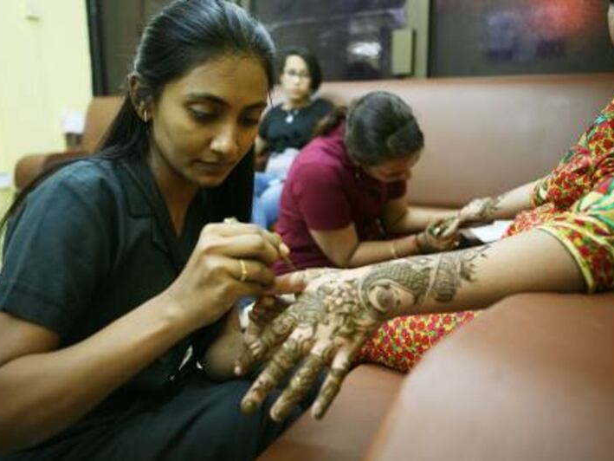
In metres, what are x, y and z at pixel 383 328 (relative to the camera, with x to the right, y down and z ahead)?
(0.16, 0.20, 1.07)

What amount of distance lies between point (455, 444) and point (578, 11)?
2.67m

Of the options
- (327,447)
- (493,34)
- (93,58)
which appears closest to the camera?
(327,447)

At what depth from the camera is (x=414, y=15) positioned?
2.80 meters

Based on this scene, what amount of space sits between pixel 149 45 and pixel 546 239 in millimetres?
645

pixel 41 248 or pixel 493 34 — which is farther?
pixel 493 34

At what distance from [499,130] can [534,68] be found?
0.72m

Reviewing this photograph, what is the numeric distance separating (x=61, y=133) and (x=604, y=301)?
3816 mm

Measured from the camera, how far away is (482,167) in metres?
2.16

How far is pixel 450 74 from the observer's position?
284cm

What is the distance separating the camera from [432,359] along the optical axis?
0.47m

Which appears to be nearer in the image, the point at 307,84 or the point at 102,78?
the point at 307,84

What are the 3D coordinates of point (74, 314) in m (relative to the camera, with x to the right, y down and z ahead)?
(-0.30, 0.11, 0.67)

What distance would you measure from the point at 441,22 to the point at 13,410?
2.78m

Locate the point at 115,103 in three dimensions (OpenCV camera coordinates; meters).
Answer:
(-1.26, -0.84, 3.40)

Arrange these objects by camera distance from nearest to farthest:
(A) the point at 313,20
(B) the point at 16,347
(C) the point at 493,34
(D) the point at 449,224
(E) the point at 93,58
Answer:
(B) the point at 16,347 → (D) the point at 449,224 → (C) the point at 493,34 → (A) the point at 313,20 → (E) the point at 93,58

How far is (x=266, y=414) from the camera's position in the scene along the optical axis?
0.80 metres

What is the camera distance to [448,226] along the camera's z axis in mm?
1656

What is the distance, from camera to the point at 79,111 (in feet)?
12.4

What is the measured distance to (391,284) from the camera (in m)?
0.69

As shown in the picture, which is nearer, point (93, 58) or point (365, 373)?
point (365, 373)

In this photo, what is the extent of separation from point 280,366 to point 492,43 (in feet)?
8.45

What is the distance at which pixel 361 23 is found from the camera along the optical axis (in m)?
3.03
